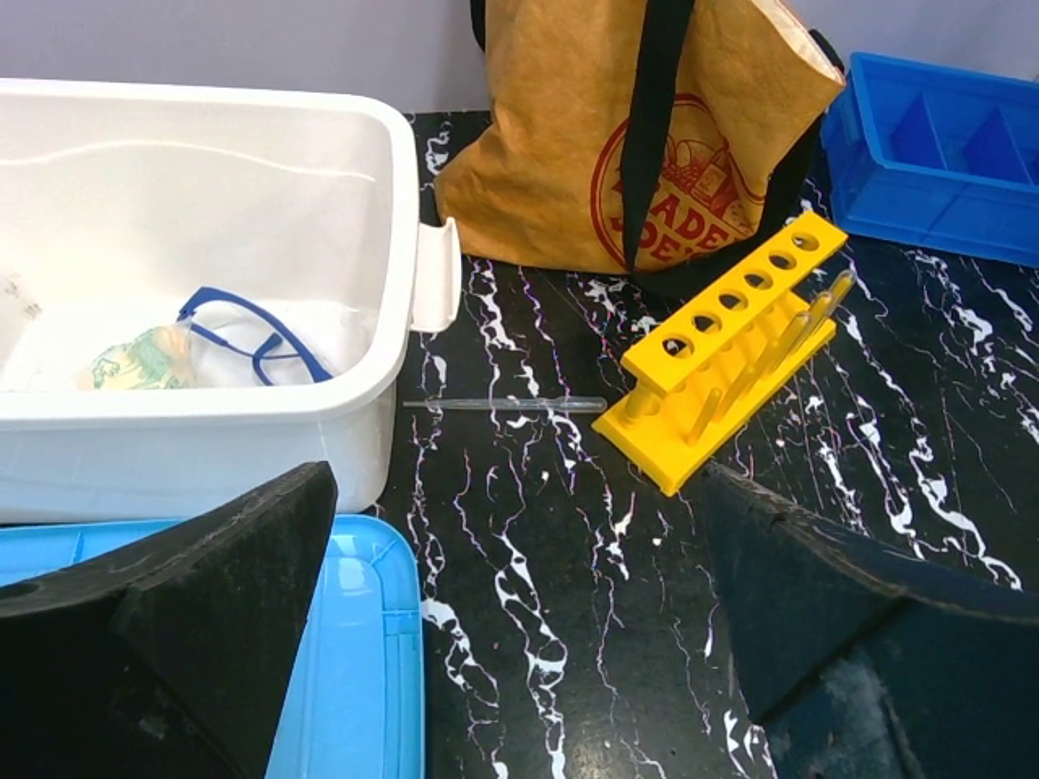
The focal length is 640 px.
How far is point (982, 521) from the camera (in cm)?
47.1
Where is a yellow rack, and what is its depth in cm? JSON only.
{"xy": [702, 352], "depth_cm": 41.8}
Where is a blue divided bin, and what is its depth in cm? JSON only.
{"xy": [932, 146], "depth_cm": 64.1}
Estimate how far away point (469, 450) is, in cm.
46.5
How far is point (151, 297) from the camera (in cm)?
49.0
